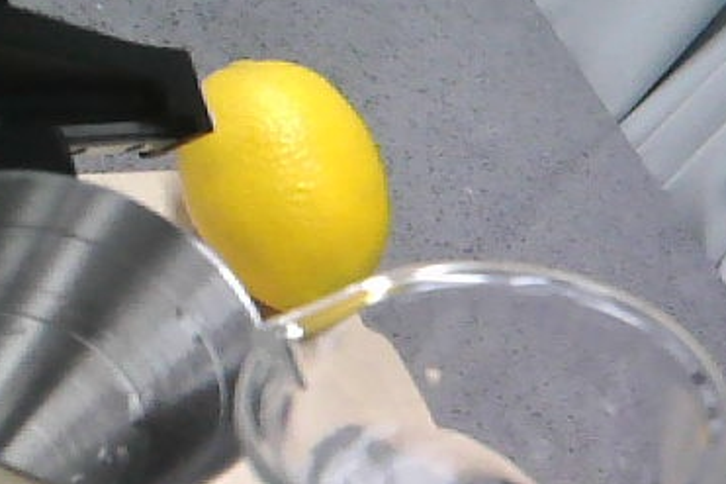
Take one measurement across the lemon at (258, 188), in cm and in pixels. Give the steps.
True size ≈ 6.1 cm
Opposite edges: (193, 219), (370, 136)
Size in the image = √((370 − 193)² + (219 − 136)²) = 195 px
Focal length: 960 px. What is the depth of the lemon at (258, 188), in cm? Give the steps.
Distance from the camera = focal length × true size ÷ size in the image = 960 × 6.1 ÷ 195 = 30.0 cm
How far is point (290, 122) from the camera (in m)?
0.289
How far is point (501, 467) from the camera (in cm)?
13.8
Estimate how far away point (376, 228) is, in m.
0.303
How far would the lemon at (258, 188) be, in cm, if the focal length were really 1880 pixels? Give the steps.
Distance from the camera = focal length × true size ÷ size in the image = 1880 × 6.1 ÷ 195 = 58.8 cm
